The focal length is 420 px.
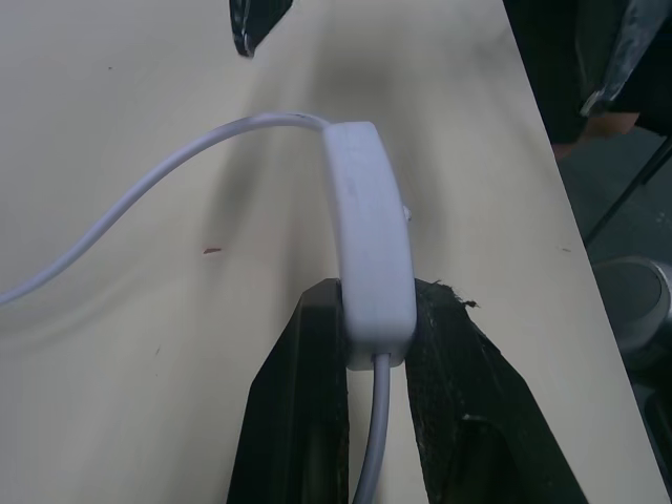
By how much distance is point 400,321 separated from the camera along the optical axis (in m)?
0.075

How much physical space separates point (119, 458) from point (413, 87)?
248mm

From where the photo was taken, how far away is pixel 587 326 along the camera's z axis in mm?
163

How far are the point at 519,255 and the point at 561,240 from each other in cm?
2.6

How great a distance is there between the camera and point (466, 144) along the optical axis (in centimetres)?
23.2

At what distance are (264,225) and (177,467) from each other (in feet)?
0.321

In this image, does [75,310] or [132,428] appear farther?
[75,310]

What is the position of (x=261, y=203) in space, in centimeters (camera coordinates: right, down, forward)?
(-3.4, -2.3, 18.8)

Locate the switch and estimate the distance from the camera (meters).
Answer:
[368, 252], 0.078 meters

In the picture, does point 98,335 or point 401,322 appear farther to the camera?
point 98,335

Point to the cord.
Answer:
(158,177)

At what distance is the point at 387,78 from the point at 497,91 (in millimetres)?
73

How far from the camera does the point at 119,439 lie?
0.123m

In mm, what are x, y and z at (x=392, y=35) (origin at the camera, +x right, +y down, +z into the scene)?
(42, -165, 310)

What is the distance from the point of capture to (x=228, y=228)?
0.583 ft

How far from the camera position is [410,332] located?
0.249 ft

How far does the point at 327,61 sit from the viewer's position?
27.6 cm

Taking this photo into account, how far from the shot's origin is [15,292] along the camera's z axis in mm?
148

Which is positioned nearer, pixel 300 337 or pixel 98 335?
pixel 300 337
